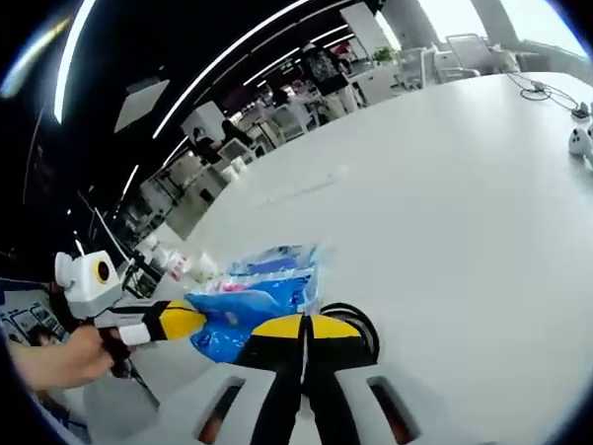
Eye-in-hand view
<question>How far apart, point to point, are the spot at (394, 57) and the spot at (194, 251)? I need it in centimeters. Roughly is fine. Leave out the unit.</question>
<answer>339</answer>
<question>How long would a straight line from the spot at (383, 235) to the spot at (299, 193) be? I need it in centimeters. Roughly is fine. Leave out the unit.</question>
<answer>29</answer>
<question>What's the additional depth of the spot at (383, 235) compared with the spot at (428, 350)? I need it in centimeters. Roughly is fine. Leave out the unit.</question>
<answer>14</answer>
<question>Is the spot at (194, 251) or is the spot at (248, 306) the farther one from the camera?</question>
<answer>spot at (194, 251)</answer>
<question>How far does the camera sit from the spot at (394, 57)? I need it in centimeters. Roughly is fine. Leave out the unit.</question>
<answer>209</answer>
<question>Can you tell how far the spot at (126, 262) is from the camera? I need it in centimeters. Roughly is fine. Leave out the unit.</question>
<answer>57</answer>
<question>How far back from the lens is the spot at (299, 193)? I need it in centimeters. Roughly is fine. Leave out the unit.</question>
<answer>53</answer>
